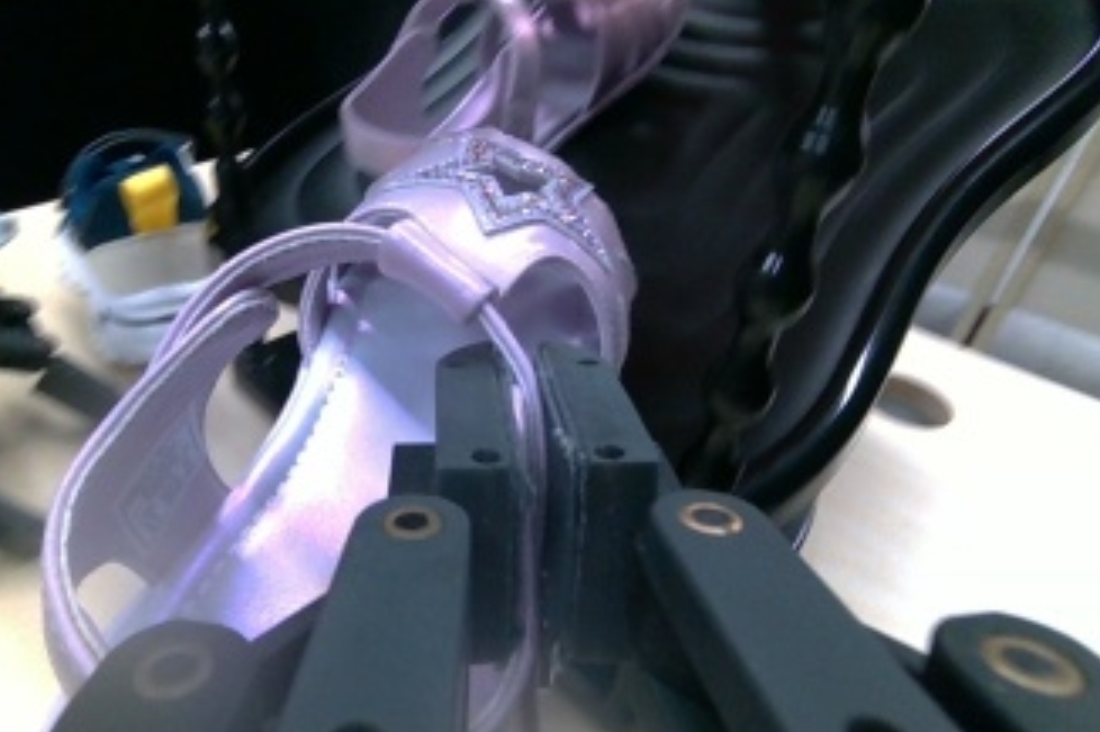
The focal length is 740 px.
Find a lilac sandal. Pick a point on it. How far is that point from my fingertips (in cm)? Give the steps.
Where the fingertips would meet: pixel (509, 403), depth ≈ 11.2 cm
Lilac sandal: pixel (585, 32), depth ≈ 29.1 cm
Forward = object depth - fingertip depth = 29.1 - 11.2 = 17.9 cm
Right of the fingertips ≈ 4.5 cm
Down from the fingertips ≈ -13.7 cm
Straight-line distance = √(forward² + right² + down²) = √(17.9² + 4.5² + (-13.7)²) = 23.0 cm
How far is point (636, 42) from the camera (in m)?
0.296
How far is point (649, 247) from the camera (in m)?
0.262
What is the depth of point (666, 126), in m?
0.290
